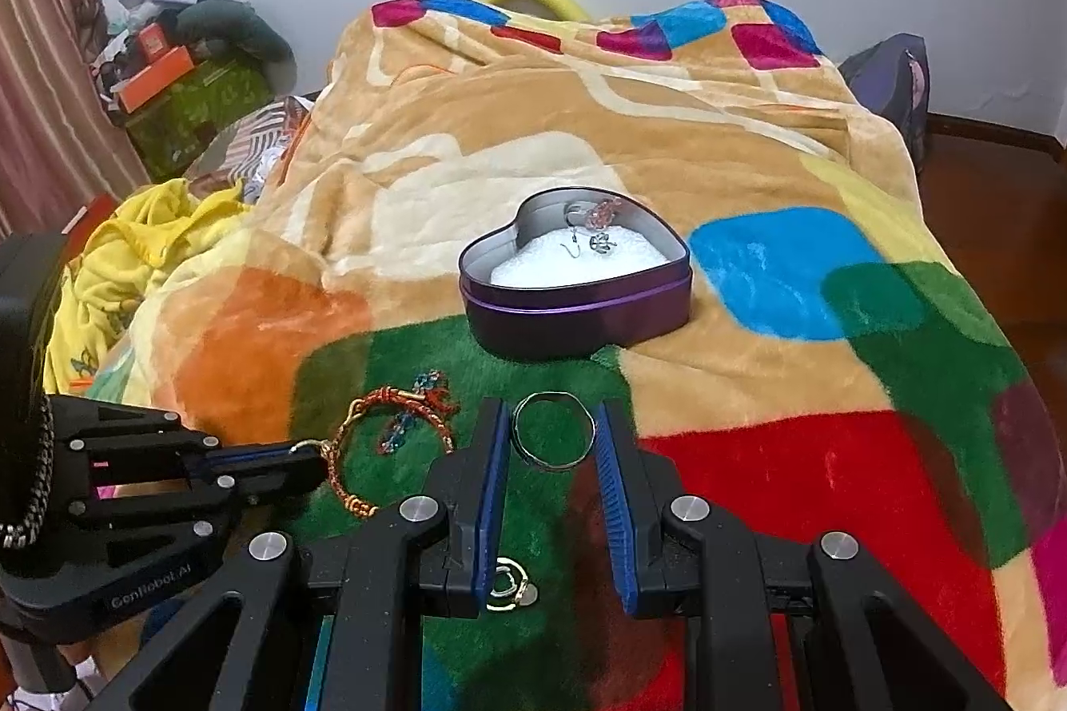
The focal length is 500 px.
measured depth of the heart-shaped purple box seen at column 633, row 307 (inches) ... 7.8
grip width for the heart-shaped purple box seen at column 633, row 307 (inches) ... 3.9
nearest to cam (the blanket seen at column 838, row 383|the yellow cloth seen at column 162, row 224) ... blanket
